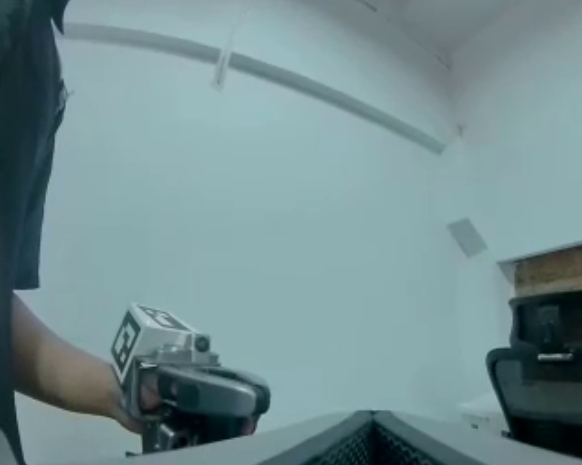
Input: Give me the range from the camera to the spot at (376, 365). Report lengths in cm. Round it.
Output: approx. 100 centimetres
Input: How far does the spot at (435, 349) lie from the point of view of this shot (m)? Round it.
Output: approx. 1.12 metres
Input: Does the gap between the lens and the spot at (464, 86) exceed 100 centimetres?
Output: yes
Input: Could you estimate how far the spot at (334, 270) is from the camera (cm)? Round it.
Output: approx. 109 centimetres
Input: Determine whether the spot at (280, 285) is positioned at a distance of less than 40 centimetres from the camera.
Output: no
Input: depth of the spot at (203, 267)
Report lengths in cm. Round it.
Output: approx. 94 centimetres
